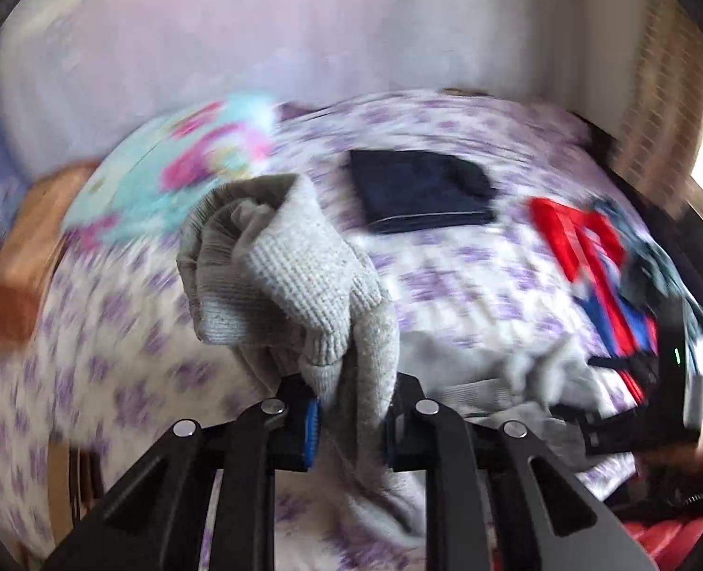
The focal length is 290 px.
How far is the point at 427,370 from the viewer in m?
0.239

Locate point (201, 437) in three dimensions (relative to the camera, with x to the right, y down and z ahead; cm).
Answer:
(-4.2, 4.3, 6.5)

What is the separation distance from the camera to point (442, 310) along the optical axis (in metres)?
0.338

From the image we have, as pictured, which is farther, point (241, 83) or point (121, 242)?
point (241, 83)

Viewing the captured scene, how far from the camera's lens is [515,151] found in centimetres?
64.1

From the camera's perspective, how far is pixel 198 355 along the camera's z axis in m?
0.285

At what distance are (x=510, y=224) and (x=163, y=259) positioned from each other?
23.12 inches

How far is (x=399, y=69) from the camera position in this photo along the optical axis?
598 millimetres

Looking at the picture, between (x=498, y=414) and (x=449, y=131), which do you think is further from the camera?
(x=449, y=131)

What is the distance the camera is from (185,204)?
0.400m

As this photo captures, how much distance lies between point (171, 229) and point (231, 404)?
12.98 inches

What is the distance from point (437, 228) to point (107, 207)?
1.907 feet

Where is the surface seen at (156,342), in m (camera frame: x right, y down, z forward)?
(-0.241, 0.072, 0.294)

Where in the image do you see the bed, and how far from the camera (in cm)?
(469, 273), 37.3 cm

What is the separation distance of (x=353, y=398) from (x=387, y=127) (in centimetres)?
69.8

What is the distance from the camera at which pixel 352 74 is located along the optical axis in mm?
614

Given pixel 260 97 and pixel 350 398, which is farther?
pixel 260 97

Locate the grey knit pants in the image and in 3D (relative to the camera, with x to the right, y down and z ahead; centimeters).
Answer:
(295,273), at (-1.4, -0.3, 7.3)

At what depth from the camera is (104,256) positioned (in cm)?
38.0
